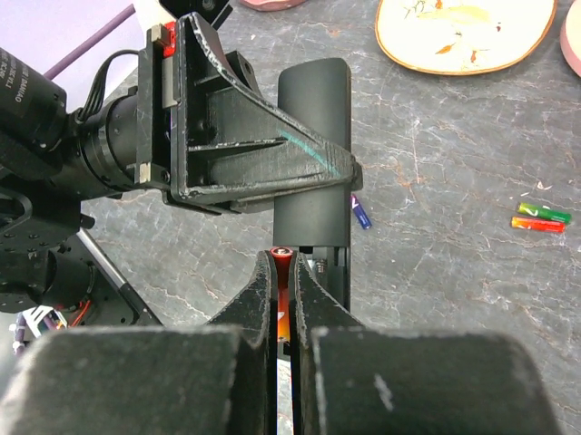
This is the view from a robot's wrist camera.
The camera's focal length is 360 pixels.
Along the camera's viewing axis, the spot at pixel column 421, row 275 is 353 mm out.
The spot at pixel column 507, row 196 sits 358 mm from the camera.
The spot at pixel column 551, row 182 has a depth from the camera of 352 mm.
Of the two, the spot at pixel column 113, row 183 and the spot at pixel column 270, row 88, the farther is the spot at pixel column 270, row 88.
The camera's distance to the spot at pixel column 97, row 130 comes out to 208 mm.
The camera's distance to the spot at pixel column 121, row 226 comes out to 473 mm.
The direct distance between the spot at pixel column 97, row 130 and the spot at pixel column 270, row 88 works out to 324 mm.
